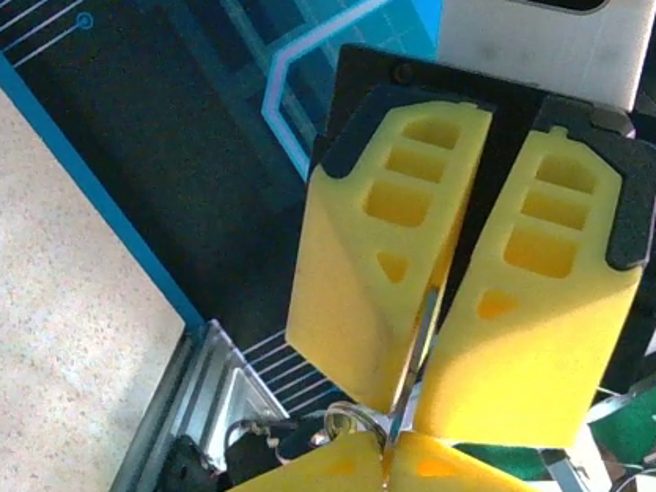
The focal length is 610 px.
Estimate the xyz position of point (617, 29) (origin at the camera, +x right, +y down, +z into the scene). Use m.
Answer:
(0.067, -0.050, 0.135)

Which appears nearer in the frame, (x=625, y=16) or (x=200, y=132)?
(x=625, y=16)

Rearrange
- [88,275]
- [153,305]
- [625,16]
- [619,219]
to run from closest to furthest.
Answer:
[619,219]
[625,16]
[88,275]
[153,305]

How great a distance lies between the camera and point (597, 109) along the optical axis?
0.412 feet

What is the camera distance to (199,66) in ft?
2.266

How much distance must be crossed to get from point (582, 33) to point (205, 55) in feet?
1.977

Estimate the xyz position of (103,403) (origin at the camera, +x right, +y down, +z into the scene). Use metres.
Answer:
(-0.188, 0.132, 0.529)

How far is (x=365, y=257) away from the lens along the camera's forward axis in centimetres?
9.2

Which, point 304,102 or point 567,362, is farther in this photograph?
point 304,102

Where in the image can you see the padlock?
(346, 422)

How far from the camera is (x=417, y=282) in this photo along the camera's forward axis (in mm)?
89

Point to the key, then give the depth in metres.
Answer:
(422, 334), 0.091 metres

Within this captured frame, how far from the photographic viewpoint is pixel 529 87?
0.136 metres

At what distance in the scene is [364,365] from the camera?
0.297 feet

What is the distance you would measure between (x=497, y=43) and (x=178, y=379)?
0.581m

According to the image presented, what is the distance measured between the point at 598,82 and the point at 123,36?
639 mm

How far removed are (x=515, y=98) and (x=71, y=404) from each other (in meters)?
0.462

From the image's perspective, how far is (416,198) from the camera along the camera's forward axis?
103mm

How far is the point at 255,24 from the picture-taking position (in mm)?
673
